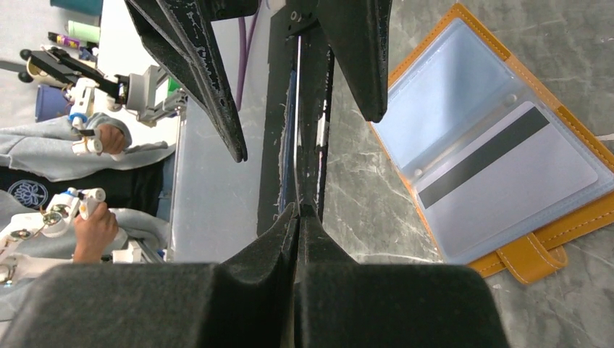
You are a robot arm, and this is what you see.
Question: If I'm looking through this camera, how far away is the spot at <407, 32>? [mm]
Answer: 249 millimeters

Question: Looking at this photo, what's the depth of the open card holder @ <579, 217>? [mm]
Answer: 149 millimeters

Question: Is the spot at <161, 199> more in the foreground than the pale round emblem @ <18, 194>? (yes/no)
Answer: no

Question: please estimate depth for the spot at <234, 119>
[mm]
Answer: 119 millimeters

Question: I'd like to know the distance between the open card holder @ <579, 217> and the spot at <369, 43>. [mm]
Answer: 130 millimeters

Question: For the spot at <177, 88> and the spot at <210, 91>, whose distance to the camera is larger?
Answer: the spot at <177, 88>

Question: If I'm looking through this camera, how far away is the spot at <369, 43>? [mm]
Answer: 133 millimeters

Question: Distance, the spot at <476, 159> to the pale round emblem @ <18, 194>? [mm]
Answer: 1078 millimeters

